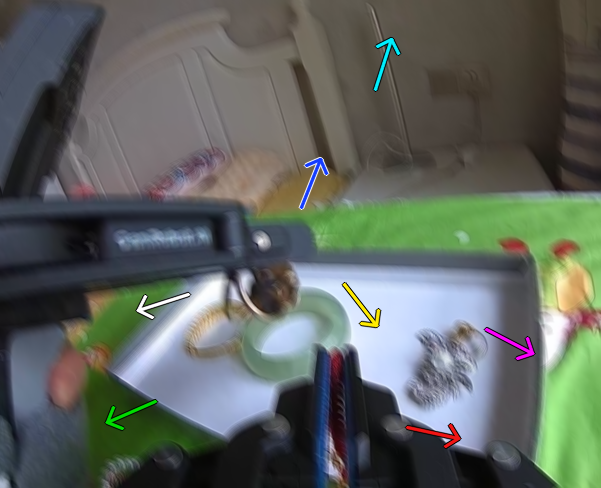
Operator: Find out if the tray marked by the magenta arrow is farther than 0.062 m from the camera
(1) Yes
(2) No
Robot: (1) Yes
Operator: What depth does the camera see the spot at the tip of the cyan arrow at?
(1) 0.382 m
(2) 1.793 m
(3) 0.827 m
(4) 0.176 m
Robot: (3) 0.827 m
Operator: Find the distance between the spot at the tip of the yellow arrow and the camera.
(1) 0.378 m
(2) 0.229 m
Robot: (2) 0.229 m
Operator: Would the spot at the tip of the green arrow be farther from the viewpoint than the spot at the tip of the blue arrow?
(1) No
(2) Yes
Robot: (1) No
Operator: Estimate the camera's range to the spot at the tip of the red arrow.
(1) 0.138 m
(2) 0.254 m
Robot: (1) 0.138 m
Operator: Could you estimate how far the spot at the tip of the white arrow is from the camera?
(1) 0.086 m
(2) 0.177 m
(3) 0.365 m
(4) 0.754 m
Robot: (3) 0.365 m
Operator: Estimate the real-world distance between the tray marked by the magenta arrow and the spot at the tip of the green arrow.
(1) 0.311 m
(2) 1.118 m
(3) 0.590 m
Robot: (1) 0.311 m
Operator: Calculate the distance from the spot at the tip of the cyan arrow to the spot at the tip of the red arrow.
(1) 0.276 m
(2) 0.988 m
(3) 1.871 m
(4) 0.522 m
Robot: (2) 0.988 m
